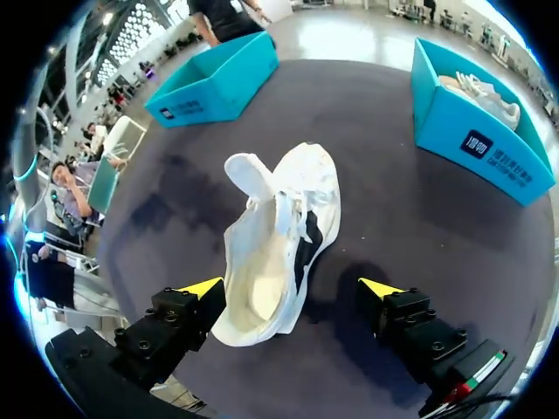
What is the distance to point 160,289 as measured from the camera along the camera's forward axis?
1.009ft

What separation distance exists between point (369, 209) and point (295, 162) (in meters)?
0.130

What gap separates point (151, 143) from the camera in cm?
51.6

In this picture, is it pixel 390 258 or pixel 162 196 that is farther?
pixel 162 196

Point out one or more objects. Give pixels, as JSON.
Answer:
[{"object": "shoe", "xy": [279, 236]}]

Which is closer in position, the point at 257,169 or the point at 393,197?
the point at 257,169

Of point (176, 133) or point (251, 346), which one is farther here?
point (176, 133)

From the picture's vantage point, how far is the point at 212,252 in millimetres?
301

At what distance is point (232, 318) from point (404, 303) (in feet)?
0.561

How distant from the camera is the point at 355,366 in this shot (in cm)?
18.9

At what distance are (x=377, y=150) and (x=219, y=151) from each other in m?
0.328

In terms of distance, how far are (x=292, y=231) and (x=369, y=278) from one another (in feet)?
0.465

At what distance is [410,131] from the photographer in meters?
0.281

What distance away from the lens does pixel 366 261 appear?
0.238 meters

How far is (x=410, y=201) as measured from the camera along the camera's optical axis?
246 millimetres

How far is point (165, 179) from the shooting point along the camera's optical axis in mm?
408

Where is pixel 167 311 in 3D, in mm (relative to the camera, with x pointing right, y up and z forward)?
(-60, -46, 64)

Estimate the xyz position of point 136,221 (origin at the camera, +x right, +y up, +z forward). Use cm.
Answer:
(-45.7, -2.0, 40.0)
